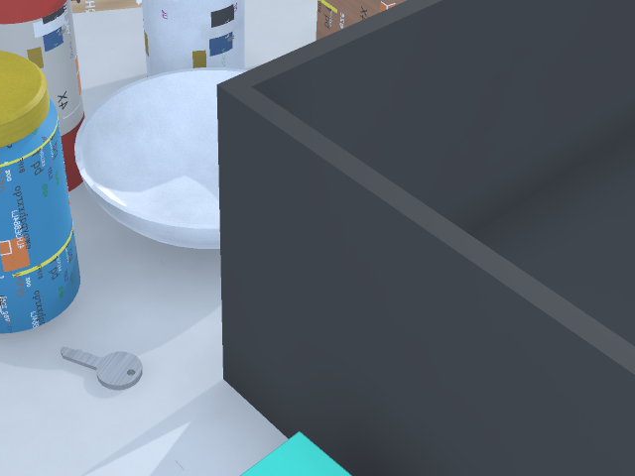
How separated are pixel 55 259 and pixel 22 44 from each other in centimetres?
11.6

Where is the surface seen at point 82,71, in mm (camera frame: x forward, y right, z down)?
(722, -157, -111)

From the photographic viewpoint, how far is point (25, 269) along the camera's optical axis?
511 millimetres

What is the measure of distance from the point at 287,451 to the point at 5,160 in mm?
176

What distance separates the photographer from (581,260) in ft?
1.959

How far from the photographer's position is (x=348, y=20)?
702mm

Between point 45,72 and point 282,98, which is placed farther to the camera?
point 45,72

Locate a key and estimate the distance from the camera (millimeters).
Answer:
(109, 367), 523 millimeters

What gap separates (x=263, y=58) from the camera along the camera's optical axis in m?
0.744

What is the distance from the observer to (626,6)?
23.35 inches

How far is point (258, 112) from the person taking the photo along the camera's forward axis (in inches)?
15.75

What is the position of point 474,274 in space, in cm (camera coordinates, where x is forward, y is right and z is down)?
(34.5, 5.0, 1.2)

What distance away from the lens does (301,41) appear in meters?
0.763

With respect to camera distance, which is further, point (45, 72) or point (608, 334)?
point (45, 72)

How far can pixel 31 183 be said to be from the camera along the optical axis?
1.592 ft

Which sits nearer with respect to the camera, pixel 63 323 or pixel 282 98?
pixel 282 98

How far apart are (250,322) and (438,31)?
0.505 ft

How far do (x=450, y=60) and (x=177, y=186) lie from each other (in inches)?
7.86
